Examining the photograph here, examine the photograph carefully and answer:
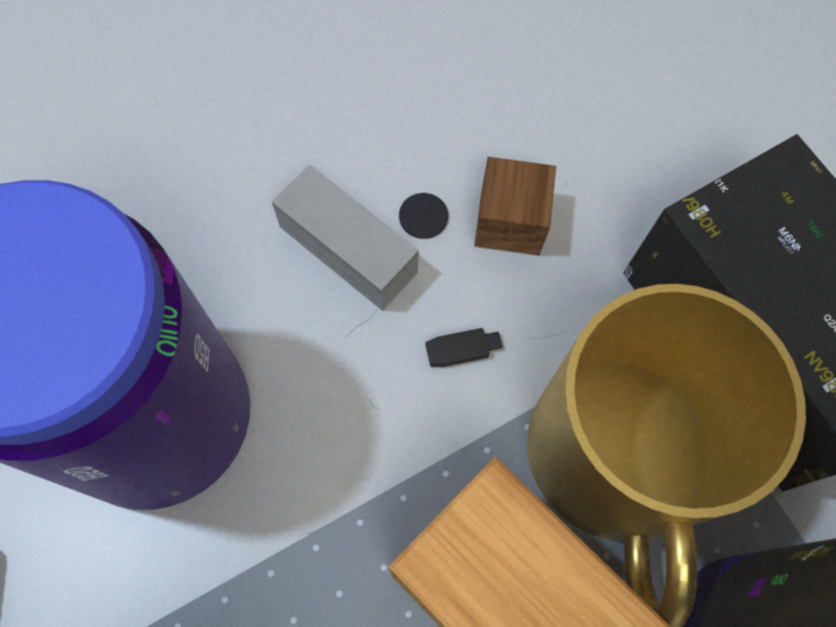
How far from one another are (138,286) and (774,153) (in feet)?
0.850

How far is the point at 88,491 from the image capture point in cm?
30.0

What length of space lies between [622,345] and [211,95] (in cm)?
24.4

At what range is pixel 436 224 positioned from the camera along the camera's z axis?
40.7 centimetres

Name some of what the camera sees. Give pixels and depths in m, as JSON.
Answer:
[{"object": "block", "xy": [346, 237], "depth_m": 0.376}, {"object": "mug", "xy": [666, 427], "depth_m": 0.372}]

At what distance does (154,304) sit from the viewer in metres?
0.239

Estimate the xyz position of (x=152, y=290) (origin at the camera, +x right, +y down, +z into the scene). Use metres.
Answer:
(-0.076, -0.007, 0.239)

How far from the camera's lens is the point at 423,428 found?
37.5 centimetres

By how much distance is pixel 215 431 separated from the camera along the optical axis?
0.319 metres

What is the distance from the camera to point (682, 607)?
27.8 centimetres

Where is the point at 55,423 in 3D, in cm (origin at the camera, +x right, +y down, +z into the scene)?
(-9.8, 3.0, 22.6)

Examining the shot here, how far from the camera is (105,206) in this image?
0.246 m

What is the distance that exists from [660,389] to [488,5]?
228 mm

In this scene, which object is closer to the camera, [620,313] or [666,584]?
[666,584]

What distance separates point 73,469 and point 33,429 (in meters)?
0.038

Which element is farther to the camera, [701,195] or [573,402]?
[701,195]

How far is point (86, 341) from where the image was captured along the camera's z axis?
232 mm

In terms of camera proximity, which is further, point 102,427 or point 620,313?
point 620,313
